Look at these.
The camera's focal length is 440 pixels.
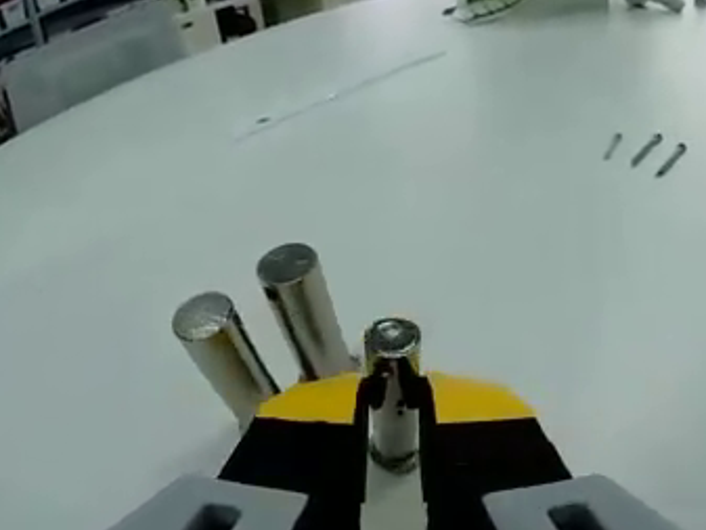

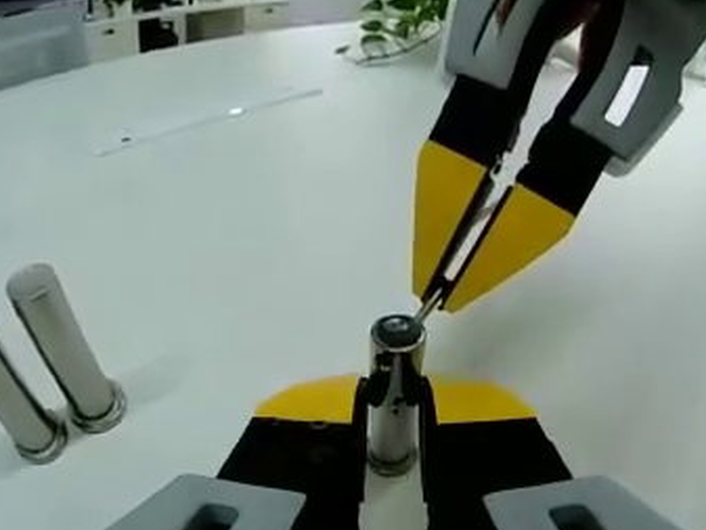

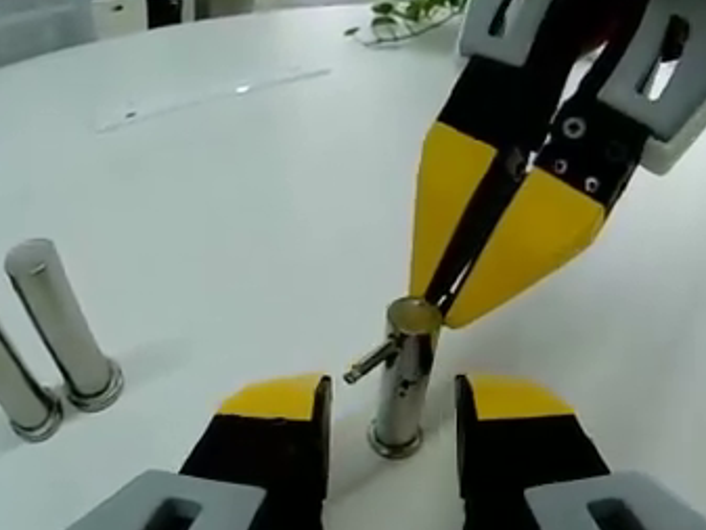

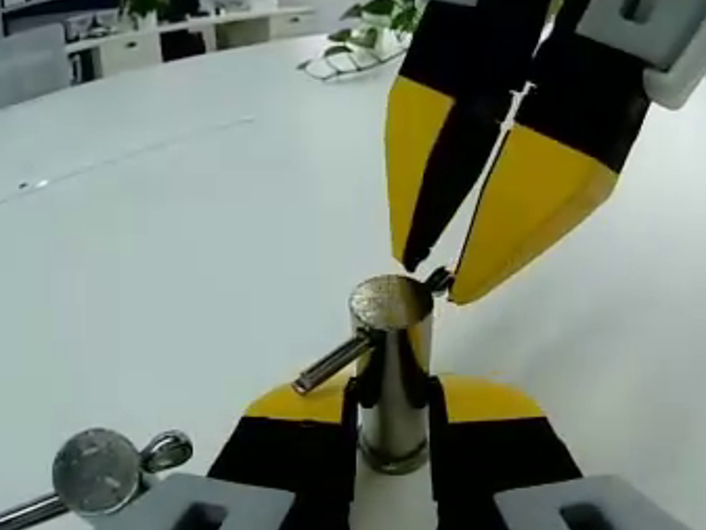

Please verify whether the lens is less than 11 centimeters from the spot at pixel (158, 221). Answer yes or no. No
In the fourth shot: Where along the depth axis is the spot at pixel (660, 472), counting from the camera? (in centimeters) 11.1 centimeters
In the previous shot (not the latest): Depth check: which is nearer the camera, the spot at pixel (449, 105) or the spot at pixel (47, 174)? The spot at pixel (449, 105)
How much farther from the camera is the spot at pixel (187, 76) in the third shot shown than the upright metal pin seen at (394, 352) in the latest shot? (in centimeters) 38.9 centimeters
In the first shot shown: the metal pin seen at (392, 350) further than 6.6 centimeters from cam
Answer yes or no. Yes
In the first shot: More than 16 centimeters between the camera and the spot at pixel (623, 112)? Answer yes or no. Yes
